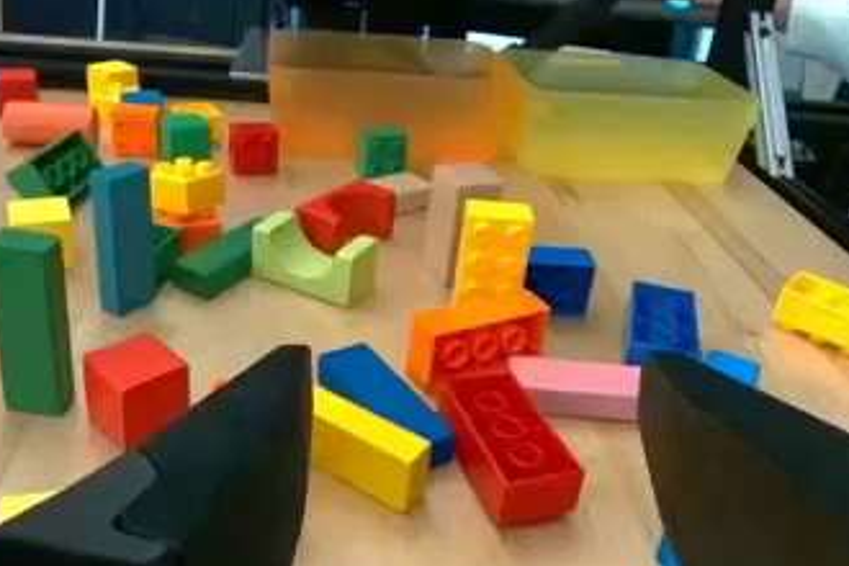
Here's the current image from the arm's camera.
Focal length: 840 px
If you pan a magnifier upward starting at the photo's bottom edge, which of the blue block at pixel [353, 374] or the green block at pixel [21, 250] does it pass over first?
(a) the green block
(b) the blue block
(b) the blue block
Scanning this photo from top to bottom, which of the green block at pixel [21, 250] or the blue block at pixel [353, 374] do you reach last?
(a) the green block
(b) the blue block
(b) the blue block
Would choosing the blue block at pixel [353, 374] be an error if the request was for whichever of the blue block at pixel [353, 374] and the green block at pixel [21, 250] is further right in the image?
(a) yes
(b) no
(b) no
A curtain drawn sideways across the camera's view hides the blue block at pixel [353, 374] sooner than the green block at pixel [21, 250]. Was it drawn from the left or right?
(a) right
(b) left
(a) right
